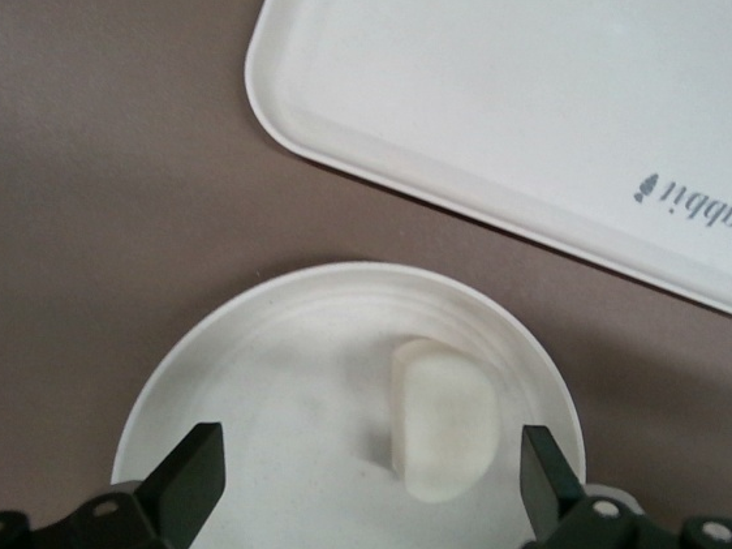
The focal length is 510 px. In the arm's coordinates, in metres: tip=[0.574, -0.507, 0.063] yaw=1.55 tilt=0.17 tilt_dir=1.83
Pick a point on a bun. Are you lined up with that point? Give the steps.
Bun: at (438, 421)
Where the gripper would land: (357, 394)
Offset right in the image ~ 0.034 m
Offset up in the image ~ -0.008 m
Image right, in the arm's axes = (cos(yaw), sin(yaw)) = (cos(1.55), sin(1.55)) = (0.021, 1.000)
Image up, in the arm's axes = (-sin(yaw), cos(yaw)) = (-1.000, 0.021)
Move = offset right * image right + offset up * image up = 0.034 * (0.021, 1.000) + (-0.008) * (-1.000, 0.021) = (0.009, 0.034) m
Target = tip + move = (0.574, -0.507) + (0.009, 0.034) = (0.583, -0.473) m
Distance to move = sqrt(0.009**2 + 0.034**2) = 0.035 m
Lined up (within 0.02 m)? 0.035 >= 0.02, so no
